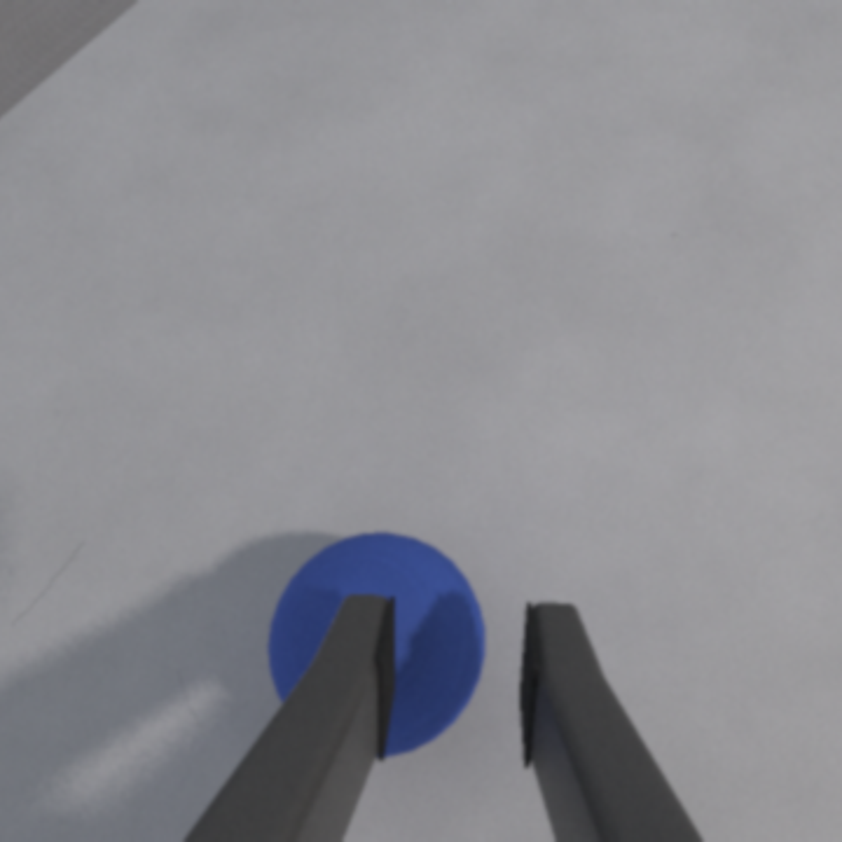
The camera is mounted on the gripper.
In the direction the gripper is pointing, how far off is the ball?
About 10 mm, forward only.
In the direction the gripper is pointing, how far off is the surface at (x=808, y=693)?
About 26 mm, forward only.
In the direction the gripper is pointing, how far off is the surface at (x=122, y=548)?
About 61 mm, forward only.
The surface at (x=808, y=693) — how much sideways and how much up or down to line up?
Just 72 mm to the right and 31 mm down.
